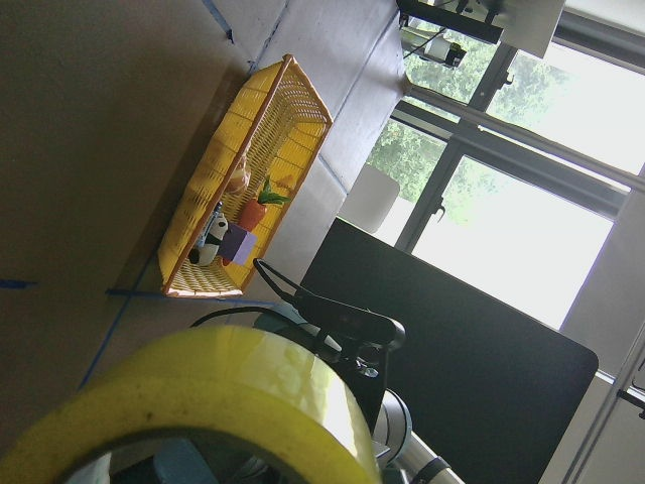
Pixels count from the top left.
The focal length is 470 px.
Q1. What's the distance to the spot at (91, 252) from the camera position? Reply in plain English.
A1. The camera sees the spot at (91, 252) at a depth of 634 mm.

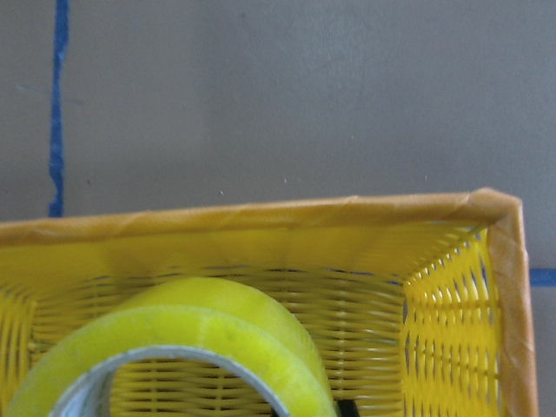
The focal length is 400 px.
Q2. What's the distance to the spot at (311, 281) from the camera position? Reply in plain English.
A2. The camera sees the spot at (311, 281) at a depth of 222 mm.

